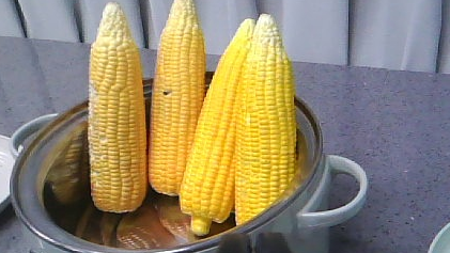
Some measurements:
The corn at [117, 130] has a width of 44 millimeters.
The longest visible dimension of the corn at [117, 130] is 175 millimeters.
